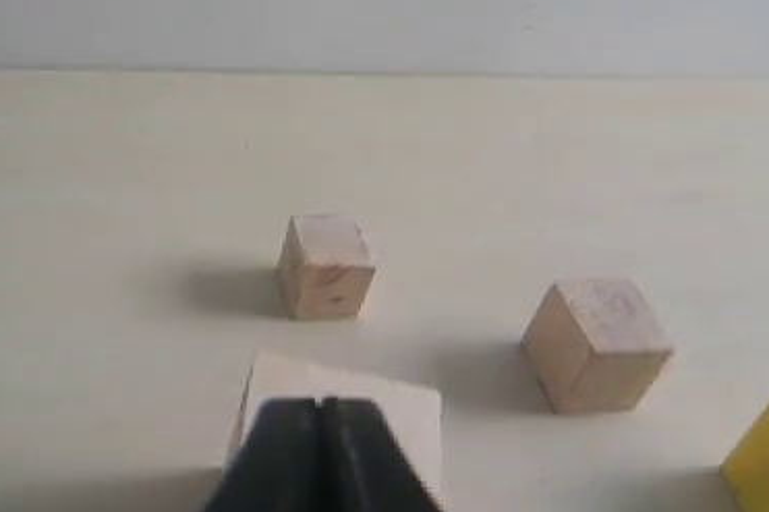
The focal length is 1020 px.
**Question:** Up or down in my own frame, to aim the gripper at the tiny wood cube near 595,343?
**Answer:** down

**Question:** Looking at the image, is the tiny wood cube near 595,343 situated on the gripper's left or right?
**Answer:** right

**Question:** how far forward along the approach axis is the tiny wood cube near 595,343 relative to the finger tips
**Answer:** 35.6cm

